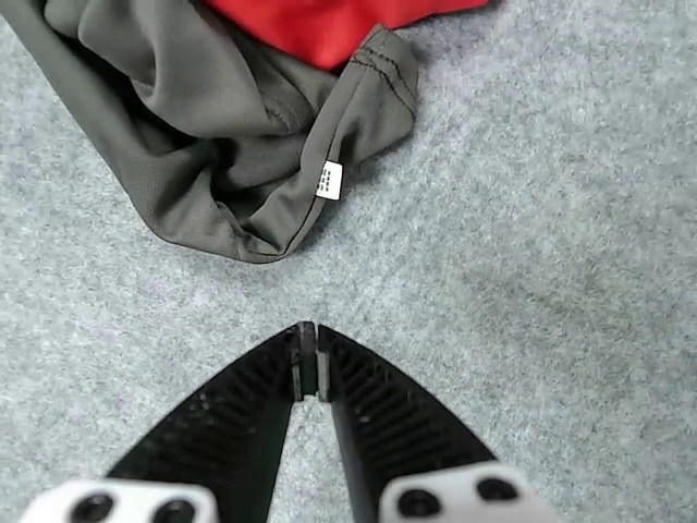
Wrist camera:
Would point 371,401 be farther from the viewpoint than point 491,321? Yes or no?
Answer:
no
Which of point 462,367 and the crumpled dark grey shirt @ 208,131 is at the greater distance from the camera? Tell me briefly.
Answer:
Point 462,367 lies farther out.
Say the depth of point 504,240. Tell me briefly.
Answer:
23.1 centimeters or so.
How far does the camera sit from the red shirt @ 328,26? Tell me briefly.
Answer:
It's 20.8 centimeters away.
Depth of point 437,366 from the viewer? Tell me briefly.
Answer:
Point 437,366 sits about 23.6 centimeters away.
